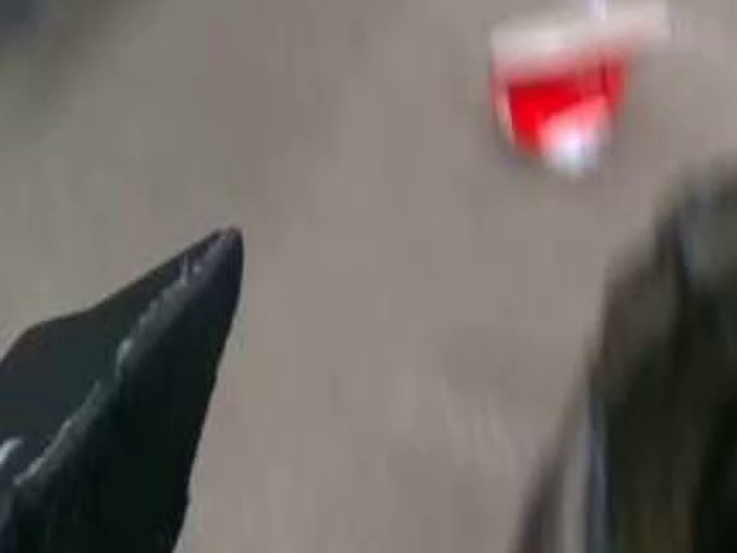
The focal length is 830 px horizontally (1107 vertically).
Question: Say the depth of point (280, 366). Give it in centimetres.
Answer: About 56.9 centimetres

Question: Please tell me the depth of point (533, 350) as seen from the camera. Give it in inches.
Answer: About 23.2 inches

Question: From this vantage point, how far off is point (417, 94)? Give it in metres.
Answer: About 0.714 metres

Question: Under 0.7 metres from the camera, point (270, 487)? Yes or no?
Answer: Yes

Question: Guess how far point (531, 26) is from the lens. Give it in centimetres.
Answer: About 77.2 centimetres

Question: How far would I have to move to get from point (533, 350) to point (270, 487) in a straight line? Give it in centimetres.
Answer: About 19.4 centimetres

